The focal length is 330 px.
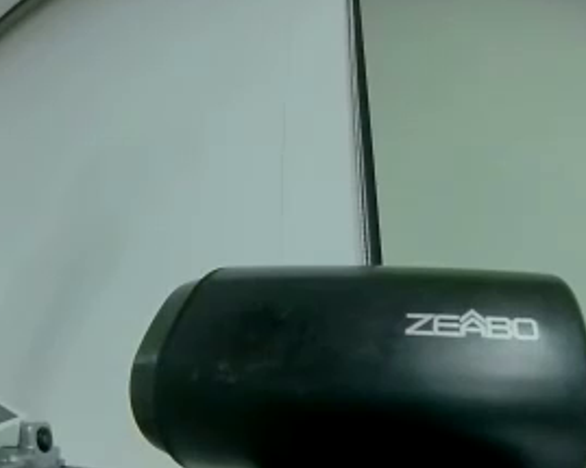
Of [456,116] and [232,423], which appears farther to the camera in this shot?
[456,116]

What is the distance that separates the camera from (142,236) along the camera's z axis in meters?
0.537

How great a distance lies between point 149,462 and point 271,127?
1.705ft

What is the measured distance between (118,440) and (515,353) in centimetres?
53.9

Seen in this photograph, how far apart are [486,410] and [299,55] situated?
66.2cm

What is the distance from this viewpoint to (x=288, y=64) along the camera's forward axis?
23.98 inches

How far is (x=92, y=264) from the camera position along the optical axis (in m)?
0.553

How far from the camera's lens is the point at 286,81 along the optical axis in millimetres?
588

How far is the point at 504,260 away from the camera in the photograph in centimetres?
50.2

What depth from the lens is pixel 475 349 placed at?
0.070 metres

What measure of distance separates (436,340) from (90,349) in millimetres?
567

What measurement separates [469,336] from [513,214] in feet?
1.919

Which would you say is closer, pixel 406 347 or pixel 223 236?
pixel 406 347

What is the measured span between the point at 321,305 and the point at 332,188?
1.264 ft

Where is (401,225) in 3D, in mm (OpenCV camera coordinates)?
(188, -22, 576)

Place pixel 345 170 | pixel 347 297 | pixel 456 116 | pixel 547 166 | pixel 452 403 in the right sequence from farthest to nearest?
pixel 456 116
pixel 547 166
pixel 345 170
pixel 347 297
pixel 452 403

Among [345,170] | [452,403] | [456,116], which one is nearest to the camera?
[452,403]

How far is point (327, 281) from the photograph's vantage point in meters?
0.100

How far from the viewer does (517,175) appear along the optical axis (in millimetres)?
568

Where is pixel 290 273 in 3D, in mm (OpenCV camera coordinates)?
(-1, 12, 109)

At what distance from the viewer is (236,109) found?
0.590 m

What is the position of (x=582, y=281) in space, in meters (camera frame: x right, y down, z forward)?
(0.508, 0.048, 0.446)

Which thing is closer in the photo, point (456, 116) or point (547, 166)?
point (547, 166)
